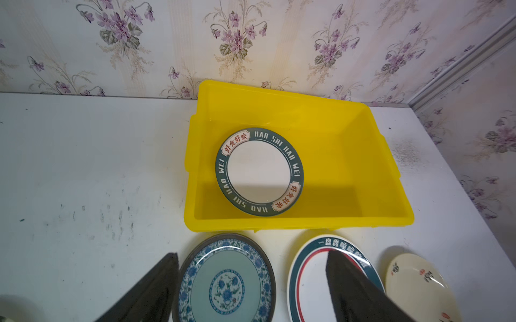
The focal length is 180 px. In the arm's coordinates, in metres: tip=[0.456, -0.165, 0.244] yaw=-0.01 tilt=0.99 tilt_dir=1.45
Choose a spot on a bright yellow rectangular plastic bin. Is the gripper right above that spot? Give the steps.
Bright yellow rectangular plastic bin: at (353, 193)
Going straight down, the gripper lands at: (227, 266)
Offset right in the picture ≈ 0.271 m
Offset up in the picture ≈ 0.131 m
Picture right, in the arm's axes = (cos(yaw), sin(yaw)) = (cos(-0.01), sin(-0.01)) = (1.000, -0.010)
Picture up, in the arm's axes = (-sin(yaw), cos(yaw)) = (0.010, 1.000)
Move = offset right × picture right + offset up × picture up = 0.271 × (1.000, -0.010) + 0.131 × (0.010, 1.000) = (0.272, 0.128) m
Target = tip + move = (0.456, -0.165) + (0.272, 0.128) = (0.728, -0.037) m
Length of the move = √(0.272² + 0.128²) = 0.301 m
Lined up (within 0.02 m)? 0.301 ≥ 0.02, so no
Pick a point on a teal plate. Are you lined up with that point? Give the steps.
Teal plate: at (228, 283)
Going straight down, the gripper lands at: (227, 266)
Offset right in the picture ≈ 0.003 m
Offset up in the picture ≈ -0.022 m
Picture right, in the arm's axes = (cos(yaw), sin(yaw)) = (cos(-0.01), sin(-0.01)) = (1.000, -0.010)
Picture up, in the arm's axes = (-sin(yaw), cos(yaw)) = (0.010, 1.000)
Move = offset right × picture right + offset up × picture up = 0.003 × (1.000, -0.010) + (-0.022) × (0.010, 1.000) = (0.003, -0.022) m
Target = tip + move = (0.456, -0.165) + (0.003, -0.022) = (0.459, -0.187) m
Length of the move = √(0.003² + (-0.022)²) = 0.022 m
Lined up (within 0.02 m)? 0.022 ≥ 0.02, so no
